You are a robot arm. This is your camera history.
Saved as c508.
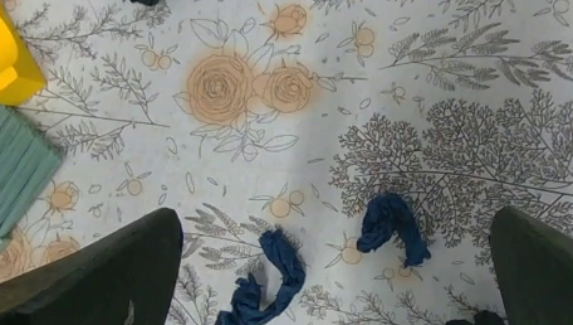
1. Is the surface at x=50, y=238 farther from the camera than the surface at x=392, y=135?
Yes
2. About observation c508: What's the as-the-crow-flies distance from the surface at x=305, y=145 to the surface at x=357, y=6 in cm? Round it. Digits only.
8
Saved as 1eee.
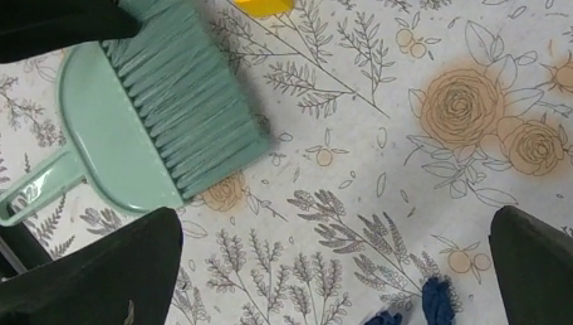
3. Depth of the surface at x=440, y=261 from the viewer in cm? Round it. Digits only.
27
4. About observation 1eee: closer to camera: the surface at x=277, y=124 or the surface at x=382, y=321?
surface at x=382, y=321
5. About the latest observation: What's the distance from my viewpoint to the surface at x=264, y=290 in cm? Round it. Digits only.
31
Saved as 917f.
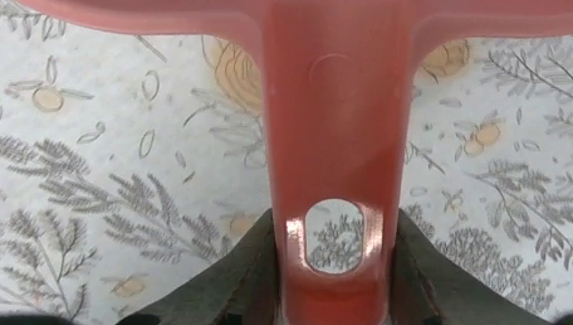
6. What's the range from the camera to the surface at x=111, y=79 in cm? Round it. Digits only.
18
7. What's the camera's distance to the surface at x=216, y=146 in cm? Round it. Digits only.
20
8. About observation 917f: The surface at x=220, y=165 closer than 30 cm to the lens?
Yes
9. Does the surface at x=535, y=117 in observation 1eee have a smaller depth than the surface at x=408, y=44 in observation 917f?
No
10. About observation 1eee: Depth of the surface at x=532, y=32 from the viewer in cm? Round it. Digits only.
26
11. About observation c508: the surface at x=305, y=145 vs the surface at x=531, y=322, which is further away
surface at x=305, y=145
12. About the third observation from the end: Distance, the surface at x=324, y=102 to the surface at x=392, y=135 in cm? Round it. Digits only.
4
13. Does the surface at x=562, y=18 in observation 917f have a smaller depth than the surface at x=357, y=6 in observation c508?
Yes
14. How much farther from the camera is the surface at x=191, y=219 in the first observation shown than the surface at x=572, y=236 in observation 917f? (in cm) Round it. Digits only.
7
